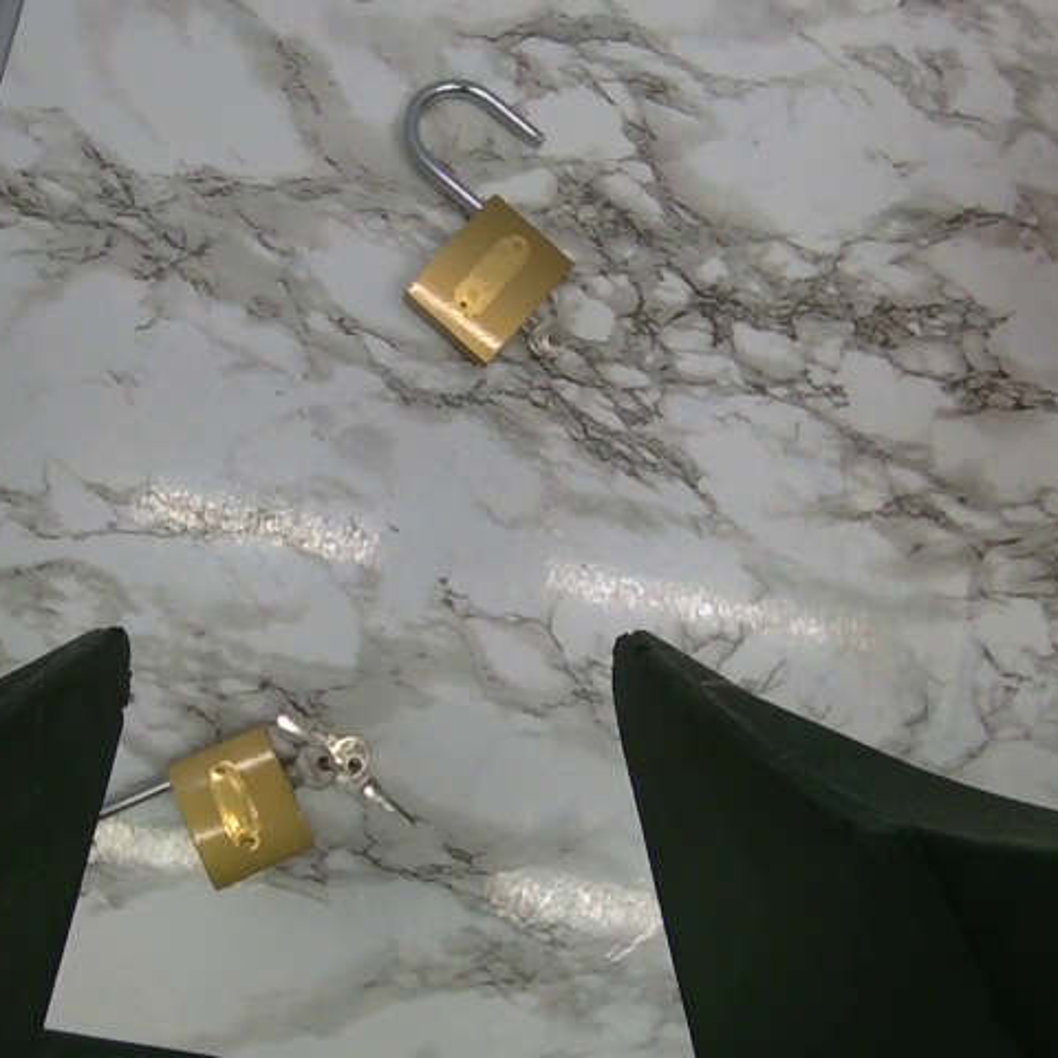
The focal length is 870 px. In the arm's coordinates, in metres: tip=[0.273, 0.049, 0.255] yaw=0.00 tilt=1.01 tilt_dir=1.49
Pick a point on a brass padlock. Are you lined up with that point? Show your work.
Brass padlock: at (234, 794)
Going straight down, the gripper lands at: (319, 649)
Offset right in the image ≈ -0.035 m
Offset up in the image ≈ -0.061 m
Image right, in the arm's axes = (cos(yaw), sin(yaw)) = (cos(0.00), sin(0.00)) = (1.000, 0.000)
Image up, in the arm's axes = (-sin(yaw), cos(yaw)) = (0.000, 1.000)
Move = offset right × image right + offset up × image up = -0.035 × (1.000, 0.000) + (-0.061) × (0.000, 1.000) = (-0.035, -0.061) m
Goal = tip + move = (0.273, 0.049) + (-0.035, -0.061) = (0.238, -0.012) m
Distance to move = √((-0.035)² + (-0.061)²) = 0.070 m
Lined up (within 0.02 m)? 0.070 ≥ 0.02, so no
